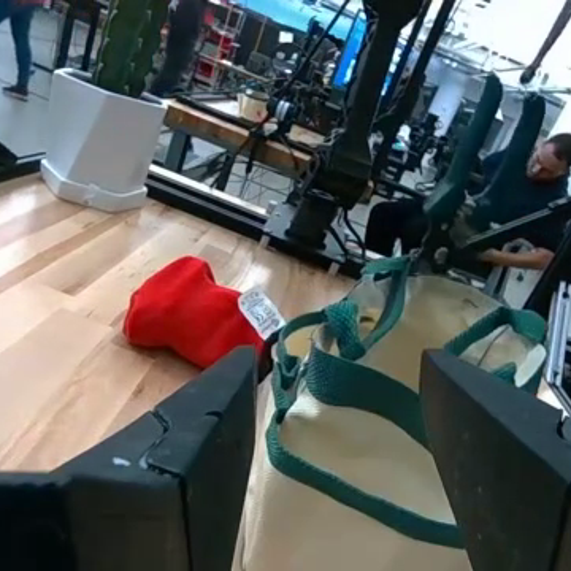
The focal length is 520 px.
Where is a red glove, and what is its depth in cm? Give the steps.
Location: (183, 318)
Edge pixels: (185, 357), (212, 275)
Span in the image = sqrt((212 - 185)^2 + (357 - 275)^2) = 86 px
Actual span ≈ 7.1 cm
Distance = focal length * actual span / span in the image = 520 * 7.1 / 86 = 42.9 cm
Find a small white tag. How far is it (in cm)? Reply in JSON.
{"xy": [256, 306], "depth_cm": 39.0}
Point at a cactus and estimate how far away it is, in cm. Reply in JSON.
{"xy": [119, 61], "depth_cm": 59.7}
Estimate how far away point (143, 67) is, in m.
0.616
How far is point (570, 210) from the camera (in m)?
0.709
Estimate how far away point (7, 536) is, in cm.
3.5
